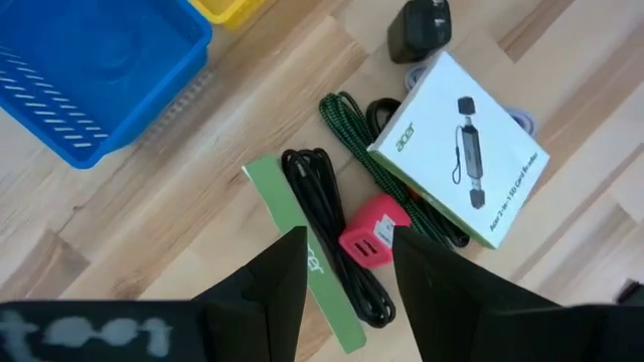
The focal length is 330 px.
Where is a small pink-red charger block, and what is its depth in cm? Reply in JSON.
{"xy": [374, 233], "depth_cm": 21.2}
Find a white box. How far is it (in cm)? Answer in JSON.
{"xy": [460, 146], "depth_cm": 22.0}
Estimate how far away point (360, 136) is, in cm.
24.6
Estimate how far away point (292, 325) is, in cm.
8.0
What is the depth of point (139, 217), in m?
0.248
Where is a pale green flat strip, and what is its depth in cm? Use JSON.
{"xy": [324, 287], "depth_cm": 17.4}
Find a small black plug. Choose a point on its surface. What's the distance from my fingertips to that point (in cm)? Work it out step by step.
Where the fingertips would meet: at (354, 241), depth ~ 11.0 cm
Small black plug: at (421, 24), depth ~ 21.5 cm
Ahead = object depth - fingertip depth = 21.5 - 11.0 = 10.5 cm
Right of the fingertips ~ 5.4 cm
Down from the fingertips ~ -12.5 cm
Straight-line distance = sqrt(ahead**2 + right**2 + down**2) = sqrt(10.5**2 + 5.4**2 + (-12.5)**2) = 17.2 cm
